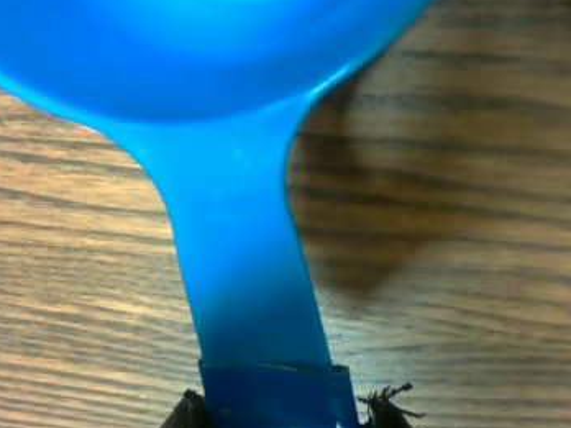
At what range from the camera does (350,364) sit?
13.1 cm

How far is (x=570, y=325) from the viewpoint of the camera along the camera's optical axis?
4.62 inches

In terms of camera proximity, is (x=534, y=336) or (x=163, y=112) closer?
(x=163, y=112)

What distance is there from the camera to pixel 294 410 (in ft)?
0.262

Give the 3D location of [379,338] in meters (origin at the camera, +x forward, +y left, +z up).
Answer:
(0.128, -0.023, -0.030)

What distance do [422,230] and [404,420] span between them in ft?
0.155

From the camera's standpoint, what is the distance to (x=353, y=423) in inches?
3.14

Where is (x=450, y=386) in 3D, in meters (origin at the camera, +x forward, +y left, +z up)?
(0.129, -0.041, -0.043)

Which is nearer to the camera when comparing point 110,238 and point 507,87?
point 507,87

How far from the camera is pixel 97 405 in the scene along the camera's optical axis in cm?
15.2

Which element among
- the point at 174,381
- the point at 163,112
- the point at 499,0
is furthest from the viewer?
the point at 174,381

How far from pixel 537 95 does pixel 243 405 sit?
80mm

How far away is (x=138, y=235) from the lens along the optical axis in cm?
13.0

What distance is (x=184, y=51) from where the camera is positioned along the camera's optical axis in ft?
0.283

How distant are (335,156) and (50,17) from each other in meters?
0.059

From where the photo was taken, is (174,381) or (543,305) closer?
(543,305)

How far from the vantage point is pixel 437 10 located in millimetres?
101

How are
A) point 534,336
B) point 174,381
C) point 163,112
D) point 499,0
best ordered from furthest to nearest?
point 174,381
point 534,336
point 499,0
point 163,112

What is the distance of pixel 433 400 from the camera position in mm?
131

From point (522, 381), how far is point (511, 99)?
67 millimetres

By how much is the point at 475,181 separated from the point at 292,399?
61 millimetres

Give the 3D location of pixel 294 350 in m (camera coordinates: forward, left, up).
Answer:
(0.079, -0.001, -0.020)
